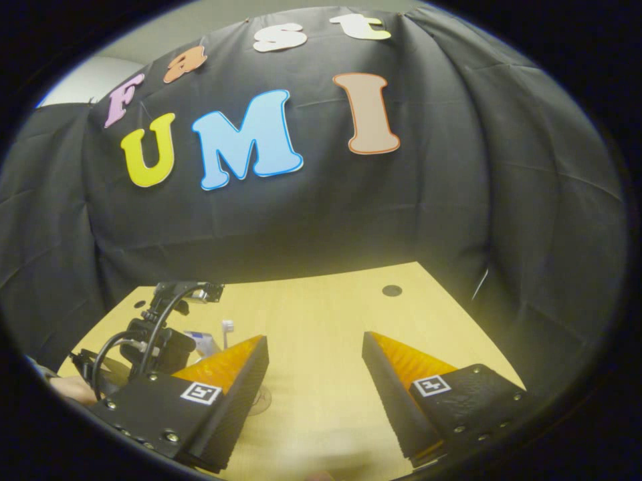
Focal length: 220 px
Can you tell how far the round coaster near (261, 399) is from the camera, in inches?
11.3 in
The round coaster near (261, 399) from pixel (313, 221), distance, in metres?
0.548 m
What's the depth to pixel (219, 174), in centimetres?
61.1 cm
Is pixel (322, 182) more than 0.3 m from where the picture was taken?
Yes
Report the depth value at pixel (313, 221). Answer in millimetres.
654 mm
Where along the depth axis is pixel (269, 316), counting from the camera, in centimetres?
55.8 cm
